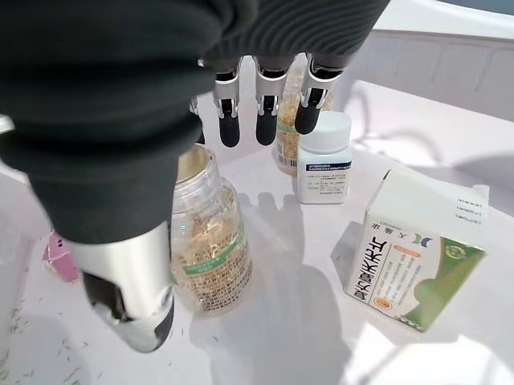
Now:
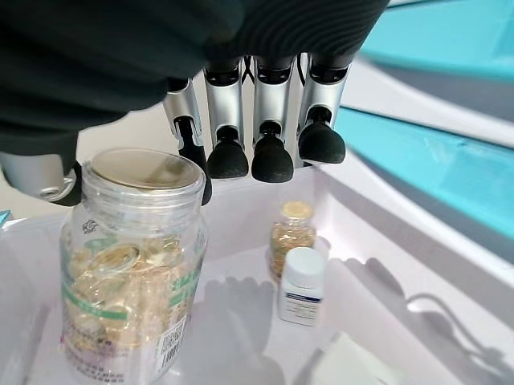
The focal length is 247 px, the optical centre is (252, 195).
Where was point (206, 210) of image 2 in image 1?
hidden
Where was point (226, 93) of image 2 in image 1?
moved
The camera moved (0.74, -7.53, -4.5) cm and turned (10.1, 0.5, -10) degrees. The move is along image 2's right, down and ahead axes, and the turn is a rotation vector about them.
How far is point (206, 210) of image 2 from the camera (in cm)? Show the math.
In image 1: hidden, so can't triangulate
Estimated depth ≈ 28.9 cm
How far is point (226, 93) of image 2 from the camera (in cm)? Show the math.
In image 1: it moved, so can't triangulate
Estimated depth ≈ 9.2 cm
